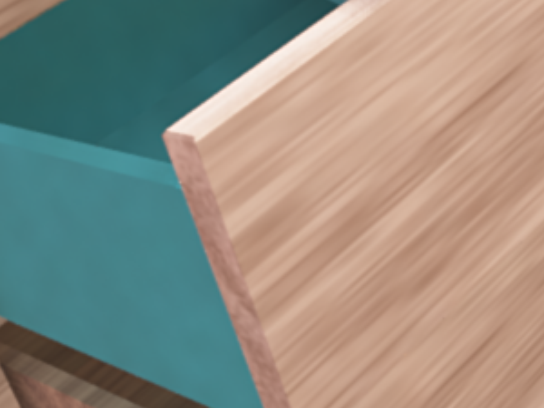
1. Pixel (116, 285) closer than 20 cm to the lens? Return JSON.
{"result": false}
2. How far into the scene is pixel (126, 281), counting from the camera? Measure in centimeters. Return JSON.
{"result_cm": 36.9}
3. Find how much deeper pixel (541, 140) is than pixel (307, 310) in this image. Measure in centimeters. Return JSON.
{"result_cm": 6.0}
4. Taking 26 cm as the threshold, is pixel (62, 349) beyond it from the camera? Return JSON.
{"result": true}
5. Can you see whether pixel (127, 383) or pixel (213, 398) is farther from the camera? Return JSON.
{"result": "pixel (127, 383)"}
